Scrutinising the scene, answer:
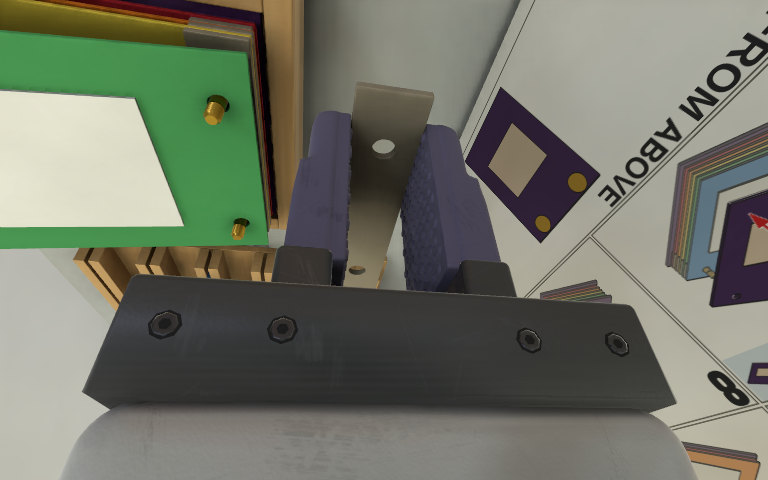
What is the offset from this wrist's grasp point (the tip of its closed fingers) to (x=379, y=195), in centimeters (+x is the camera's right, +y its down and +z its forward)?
(0.0, 0.9, 0.7)

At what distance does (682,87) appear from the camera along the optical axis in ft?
0.442

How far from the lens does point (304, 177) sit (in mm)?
92

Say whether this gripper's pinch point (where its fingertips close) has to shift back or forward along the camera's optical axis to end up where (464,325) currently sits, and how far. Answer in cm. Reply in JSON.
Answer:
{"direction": "back", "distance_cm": 6.1}

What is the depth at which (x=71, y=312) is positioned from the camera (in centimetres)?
50.6

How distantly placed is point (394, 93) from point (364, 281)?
0.323 ft

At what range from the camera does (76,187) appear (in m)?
0.161

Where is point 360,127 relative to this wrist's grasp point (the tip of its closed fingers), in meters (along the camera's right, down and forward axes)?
(-0.005, -0.008, -0.016)

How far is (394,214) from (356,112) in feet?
0.151

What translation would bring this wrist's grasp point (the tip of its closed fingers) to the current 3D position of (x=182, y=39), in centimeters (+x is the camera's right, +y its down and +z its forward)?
(-7.0, -4.6, 0.6)

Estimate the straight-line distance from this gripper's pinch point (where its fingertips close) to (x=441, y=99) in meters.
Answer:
0.113

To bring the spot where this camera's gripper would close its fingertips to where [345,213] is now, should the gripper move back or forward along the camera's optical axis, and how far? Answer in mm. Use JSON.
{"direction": "back", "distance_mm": 40}

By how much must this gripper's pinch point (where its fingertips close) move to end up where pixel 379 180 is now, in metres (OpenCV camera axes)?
(0.000, 0.005, 0.002)

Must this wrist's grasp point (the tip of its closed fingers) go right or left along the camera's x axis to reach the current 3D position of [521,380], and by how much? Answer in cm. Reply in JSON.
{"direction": "right", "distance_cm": 2.5}

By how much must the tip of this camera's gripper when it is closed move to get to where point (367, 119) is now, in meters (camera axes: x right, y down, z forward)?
(-0.003, -0.010, -0.018)

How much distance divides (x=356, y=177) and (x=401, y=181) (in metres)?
0.015

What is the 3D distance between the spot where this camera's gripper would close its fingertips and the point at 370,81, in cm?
10.3

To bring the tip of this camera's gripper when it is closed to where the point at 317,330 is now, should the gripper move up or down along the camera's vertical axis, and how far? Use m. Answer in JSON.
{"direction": "down", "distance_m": 0.040}

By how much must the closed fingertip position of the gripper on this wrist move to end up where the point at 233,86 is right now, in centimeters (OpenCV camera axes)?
(-5.2, -2.9, 0.7)

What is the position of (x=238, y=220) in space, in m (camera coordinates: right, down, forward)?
(-0.074, -0.010, 0.194)
